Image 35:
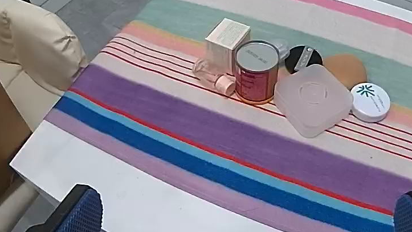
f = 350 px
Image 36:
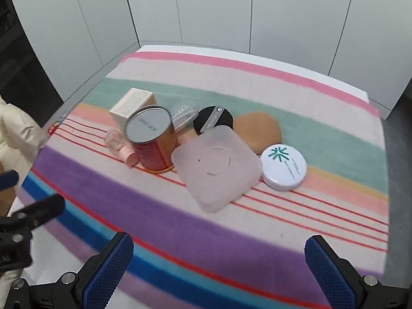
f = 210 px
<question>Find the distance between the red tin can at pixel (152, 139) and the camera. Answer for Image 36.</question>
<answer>Depth: 19.7 centimeters.</answer>
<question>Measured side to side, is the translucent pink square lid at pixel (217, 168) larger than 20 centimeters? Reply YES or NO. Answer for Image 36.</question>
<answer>NO</answer>
